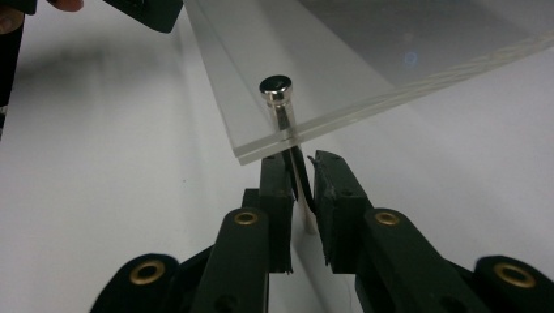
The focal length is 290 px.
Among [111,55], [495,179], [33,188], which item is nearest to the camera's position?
[495,179]

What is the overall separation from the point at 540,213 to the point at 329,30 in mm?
159

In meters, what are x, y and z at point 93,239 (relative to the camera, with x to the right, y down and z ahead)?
(-0.083, 0.038, 0.128)

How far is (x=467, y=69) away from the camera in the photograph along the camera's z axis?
158 millimetres

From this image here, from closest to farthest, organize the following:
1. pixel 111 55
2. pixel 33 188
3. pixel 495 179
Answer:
pixel 495 179
pixel 33 188
pixel 111 55

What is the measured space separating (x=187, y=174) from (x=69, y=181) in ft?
0.217

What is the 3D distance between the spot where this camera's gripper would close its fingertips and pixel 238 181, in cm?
3.6

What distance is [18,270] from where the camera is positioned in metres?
0.124

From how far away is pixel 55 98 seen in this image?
0.644 feet

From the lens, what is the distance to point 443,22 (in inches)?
7.45

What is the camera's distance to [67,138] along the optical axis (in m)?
0.170

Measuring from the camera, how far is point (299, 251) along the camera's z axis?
10.5 centimetres

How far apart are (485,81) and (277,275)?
14.7 centimetres

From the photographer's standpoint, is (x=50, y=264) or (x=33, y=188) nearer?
(x=50, y=264)

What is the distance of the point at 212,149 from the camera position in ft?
0.489

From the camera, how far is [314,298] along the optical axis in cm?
10.2

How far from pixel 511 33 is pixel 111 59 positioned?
27.3cm

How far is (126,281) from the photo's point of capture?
0.054 meters

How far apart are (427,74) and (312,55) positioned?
0.071 meters

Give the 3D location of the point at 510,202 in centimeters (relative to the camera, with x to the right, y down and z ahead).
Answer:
(9.3, 1.9, 11.2)

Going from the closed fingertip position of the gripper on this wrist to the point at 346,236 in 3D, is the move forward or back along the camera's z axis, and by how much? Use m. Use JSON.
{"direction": "back", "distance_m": 0.040}

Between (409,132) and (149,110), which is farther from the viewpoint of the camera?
(149,110)

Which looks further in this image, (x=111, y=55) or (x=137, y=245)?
(x=111, y=55)

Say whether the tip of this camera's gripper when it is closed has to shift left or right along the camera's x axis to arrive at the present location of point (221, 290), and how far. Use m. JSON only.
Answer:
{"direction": "left", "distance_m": 0.018}

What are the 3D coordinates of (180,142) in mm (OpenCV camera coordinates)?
(-52, -7, 155)

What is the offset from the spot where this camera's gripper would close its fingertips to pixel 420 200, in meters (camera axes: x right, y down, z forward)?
(0.051, 0.012, 0.005)
